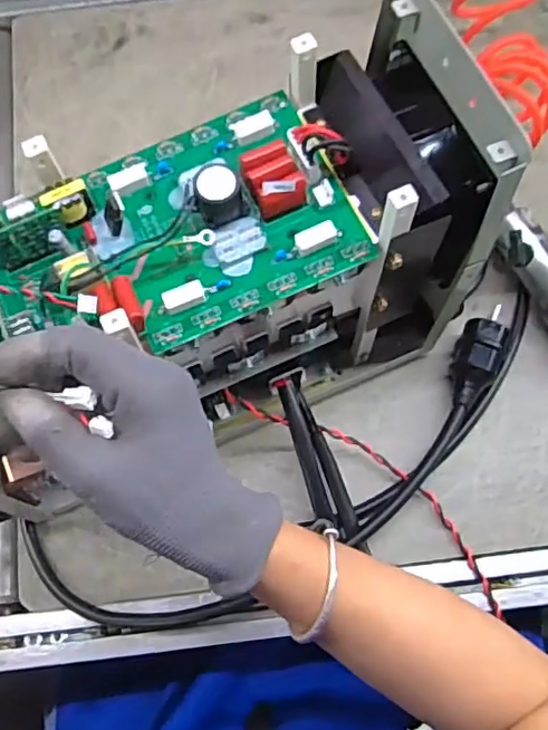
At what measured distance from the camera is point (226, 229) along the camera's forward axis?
1.192 feet

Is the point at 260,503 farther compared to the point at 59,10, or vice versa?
the point at 59,10

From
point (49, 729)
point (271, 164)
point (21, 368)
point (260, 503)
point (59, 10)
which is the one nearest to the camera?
point (21, 368)

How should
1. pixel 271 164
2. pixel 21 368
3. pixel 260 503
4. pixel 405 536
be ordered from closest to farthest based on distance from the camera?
pixel 21 368 → pixel 260 503 → pixel 271 164 → pixel 405 536

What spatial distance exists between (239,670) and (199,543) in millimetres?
315

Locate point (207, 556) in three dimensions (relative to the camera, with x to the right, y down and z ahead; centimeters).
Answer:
(-3.0, 8.7, 28.2)

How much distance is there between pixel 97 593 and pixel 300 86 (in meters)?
0.382

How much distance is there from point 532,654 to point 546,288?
30.4cm

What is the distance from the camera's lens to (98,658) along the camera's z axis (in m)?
0.470

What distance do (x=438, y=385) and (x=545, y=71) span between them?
292 millimetres

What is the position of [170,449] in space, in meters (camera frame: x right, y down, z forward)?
(-0.046, 0.038, 0.278)

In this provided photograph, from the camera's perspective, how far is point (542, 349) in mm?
549

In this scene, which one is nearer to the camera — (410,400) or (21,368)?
(21,368)

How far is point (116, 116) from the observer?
63.5 cm

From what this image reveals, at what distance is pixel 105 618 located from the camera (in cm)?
47.3

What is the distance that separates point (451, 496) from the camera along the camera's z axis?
1.642ft

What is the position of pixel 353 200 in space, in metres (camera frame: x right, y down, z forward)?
(0.046, -0.094, 0.382)

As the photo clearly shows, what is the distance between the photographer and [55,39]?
67.4 cm

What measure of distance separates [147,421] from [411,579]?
0.533 ft

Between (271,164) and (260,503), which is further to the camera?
(271,164)

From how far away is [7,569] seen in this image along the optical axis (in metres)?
0.506

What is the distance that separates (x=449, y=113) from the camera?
390 mm

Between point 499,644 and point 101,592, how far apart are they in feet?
0.968
